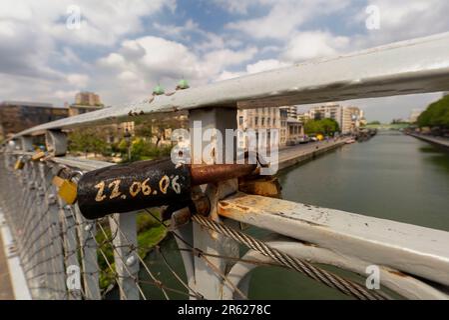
What is the direct line distance between the bridge railing post at pixel (x=214, y=192) and pixel (x=153, y=199)? I need it in cm.
=> approximately 5.9 centimeters
What's the camera-distance offset of the rusty padlock at pixel (x=66, y=189) beyond the black padlock at pixel (x=149, y=186)? I need it in cm.
=> approximately 12.7 centimeters
closer to camera: the bridge railing post at pixel (x=214, y=192) or pixel (x=407, y=63)?
=> pixel (x=407, y=63)
Find which of pixel (x=264, y=173) and pixel (x=417, y=250) lies farther from the camera.
=> pixel (x=264, y=173)
Estimate depth: pixel (x=153, y=199). I need it in cm.
=> approximately 22.7 centimeters
